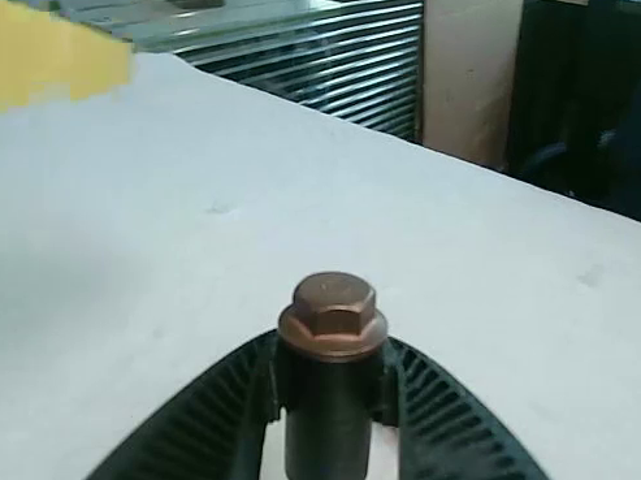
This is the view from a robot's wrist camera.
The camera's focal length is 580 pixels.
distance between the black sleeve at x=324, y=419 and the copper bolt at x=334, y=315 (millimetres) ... 23
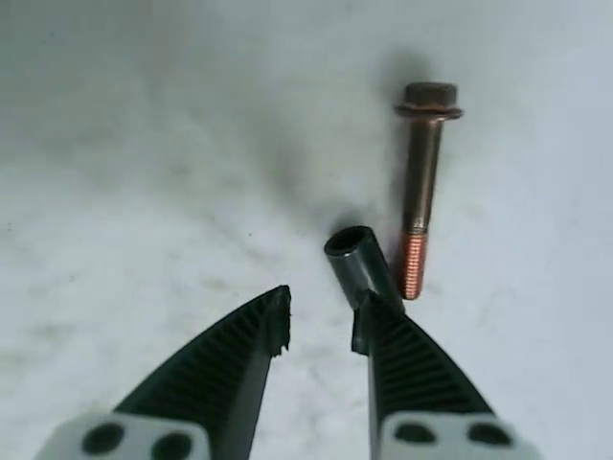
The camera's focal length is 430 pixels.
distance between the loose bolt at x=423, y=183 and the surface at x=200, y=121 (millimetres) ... 75
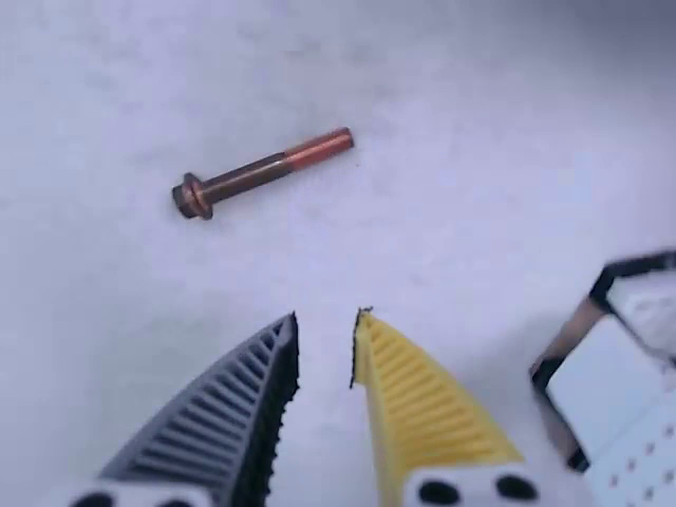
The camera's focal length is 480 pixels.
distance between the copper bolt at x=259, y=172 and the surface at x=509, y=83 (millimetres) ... 105
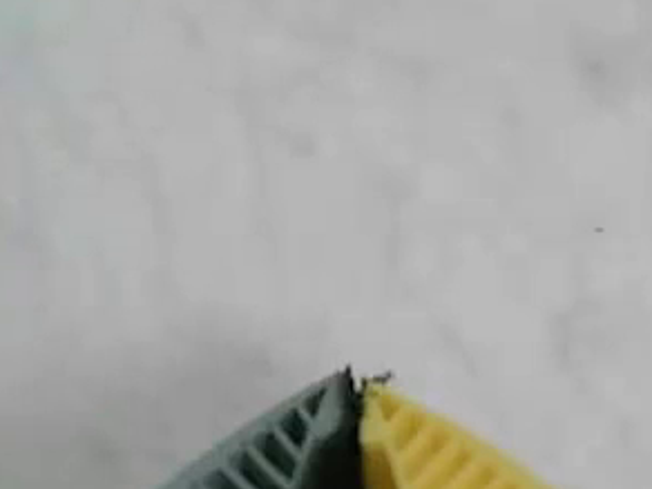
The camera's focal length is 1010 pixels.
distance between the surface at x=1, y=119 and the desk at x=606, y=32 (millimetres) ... 91
